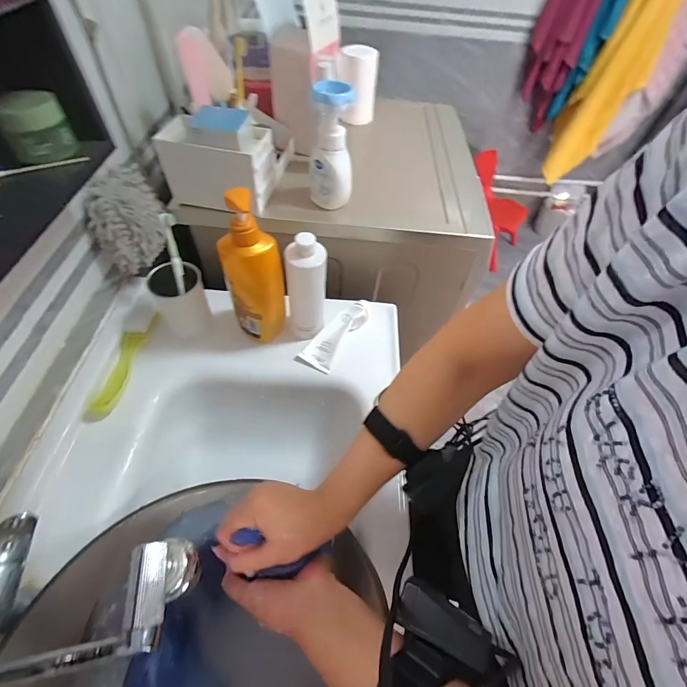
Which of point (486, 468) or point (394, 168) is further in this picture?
point (394, 168)

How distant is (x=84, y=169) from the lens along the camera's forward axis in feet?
1.333

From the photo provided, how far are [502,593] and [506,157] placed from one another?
216.2 centimetres

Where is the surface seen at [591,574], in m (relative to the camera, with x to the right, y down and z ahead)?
(0.129, 0.121, 0.183)

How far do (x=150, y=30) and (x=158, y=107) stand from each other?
0.121m

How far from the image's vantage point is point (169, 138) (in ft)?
1.777

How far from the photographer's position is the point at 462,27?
1.434 m

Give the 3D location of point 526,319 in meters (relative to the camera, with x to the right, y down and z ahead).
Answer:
(0.137, -0.018, 0.262)

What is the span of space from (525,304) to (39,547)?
61.1cm

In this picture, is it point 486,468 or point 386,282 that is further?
point 386,282

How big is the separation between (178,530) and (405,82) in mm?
1864

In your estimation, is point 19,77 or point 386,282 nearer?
point 19,77

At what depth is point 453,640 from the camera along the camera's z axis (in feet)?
0.865

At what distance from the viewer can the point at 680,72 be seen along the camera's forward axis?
1.535 metres

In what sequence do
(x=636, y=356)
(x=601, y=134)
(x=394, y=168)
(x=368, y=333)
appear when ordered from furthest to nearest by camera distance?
1. (x=601, y=134)
2. (x=394, y=168)
3. (x=368, y=333)
4. (x=636, y=356)

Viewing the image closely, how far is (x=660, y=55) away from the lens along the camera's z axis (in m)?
1.473

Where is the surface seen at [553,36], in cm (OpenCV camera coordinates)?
(84.6, -123.7, 141.2)

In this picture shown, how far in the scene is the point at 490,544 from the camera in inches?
12.75

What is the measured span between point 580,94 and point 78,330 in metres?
2.109

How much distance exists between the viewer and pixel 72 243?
0.490m

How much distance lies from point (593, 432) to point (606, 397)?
0.021 m

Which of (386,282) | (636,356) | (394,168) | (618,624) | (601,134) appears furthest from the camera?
(601,134)

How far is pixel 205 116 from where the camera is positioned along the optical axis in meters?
0.562
